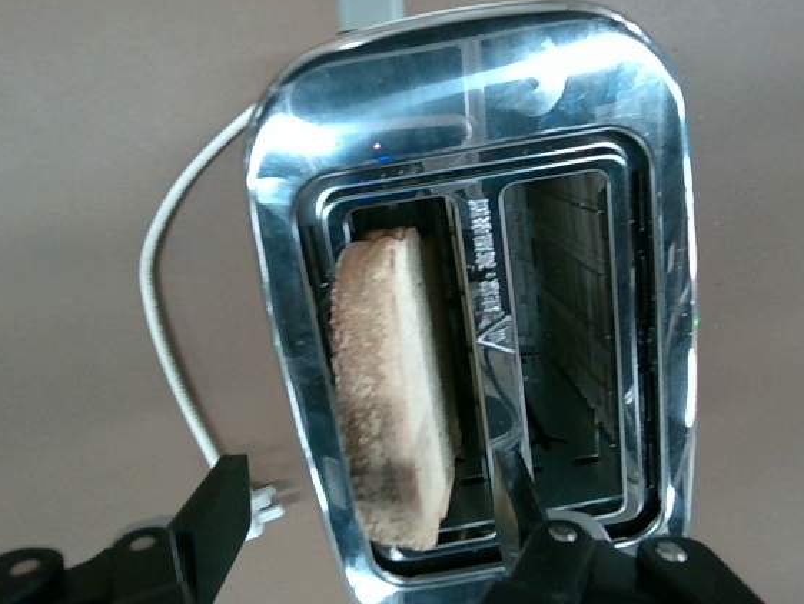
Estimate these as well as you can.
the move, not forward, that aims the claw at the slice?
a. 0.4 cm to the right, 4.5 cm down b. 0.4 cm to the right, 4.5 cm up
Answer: b
